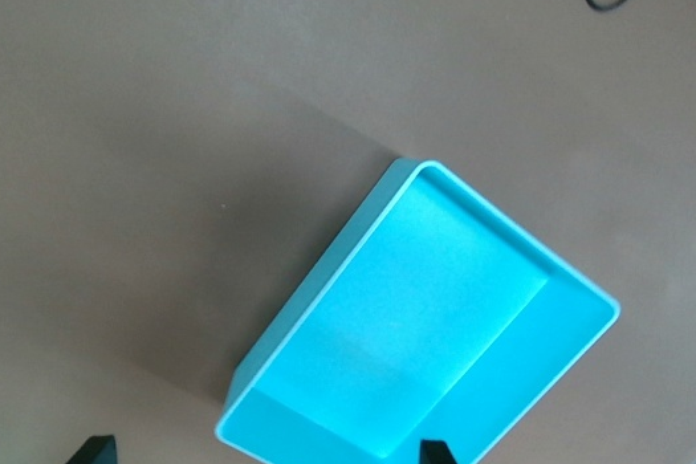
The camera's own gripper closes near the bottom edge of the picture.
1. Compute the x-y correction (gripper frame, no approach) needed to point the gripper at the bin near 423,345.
right: 145 millimeters; down: 77 millimeters
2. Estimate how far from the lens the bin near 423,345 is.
575 millimeters
